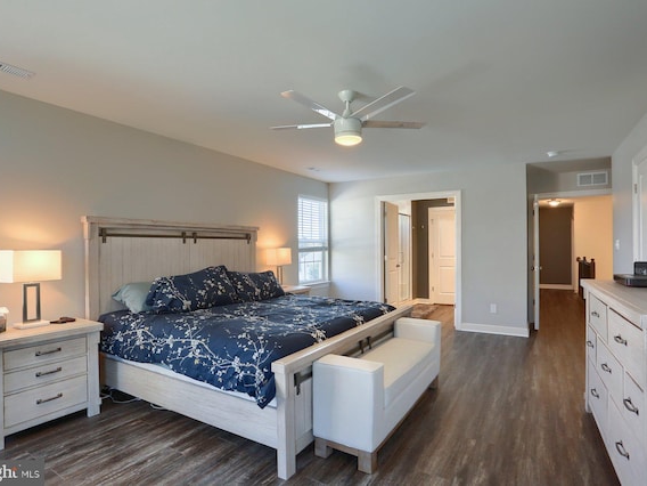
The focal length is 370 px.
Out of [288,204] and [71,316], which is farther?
[288,204]

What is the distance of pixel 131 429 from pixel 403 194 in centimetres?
487

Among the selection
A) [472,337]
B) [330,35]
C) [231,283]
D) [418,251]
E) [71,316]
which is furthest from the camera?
[418,251]

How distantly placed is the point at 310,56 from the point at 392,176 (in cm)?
408

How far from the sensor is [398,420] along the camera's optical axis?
8.01ft

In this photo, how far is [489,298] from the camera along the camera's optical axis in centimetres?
545

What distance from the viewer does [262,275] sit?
4401 millimetres

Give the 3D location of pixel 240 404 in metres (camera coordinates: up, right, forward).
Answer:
(-1.03, -0.52, 2.39)

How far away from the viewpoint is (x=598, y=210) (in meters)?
9.50

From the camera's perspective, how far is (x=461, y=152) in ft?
15.1

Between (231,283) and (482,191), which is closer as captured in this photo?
(231,283)

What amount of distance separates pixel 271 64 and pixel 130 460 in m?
2.63

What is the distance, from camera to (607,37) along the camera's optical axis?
2054mm

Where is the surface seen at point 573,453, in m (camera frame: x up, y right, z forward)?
(-1.32, 1.57, 2.32)

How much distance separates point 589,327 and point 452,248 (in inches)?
206

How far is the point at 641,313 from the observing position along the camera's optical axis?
138cm

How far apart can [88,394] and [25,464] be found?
66cm

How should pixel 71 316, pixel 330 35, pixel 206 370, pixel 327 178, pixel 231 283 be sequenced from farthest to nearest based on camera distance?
pixel 327 178 → pixel 231 283 → pixel 71 316 → pixel 206 370 → pixel 330 35

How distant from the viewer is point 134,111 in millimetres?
3274

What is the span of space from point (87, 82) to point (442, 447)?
351cm

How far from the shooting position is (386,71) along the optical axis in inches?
96.9

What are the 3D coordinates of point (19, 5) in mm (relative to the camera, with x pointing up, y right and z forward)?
(1151, -1469, 1839)

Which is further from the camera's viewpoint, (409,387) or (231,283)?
(231,283)
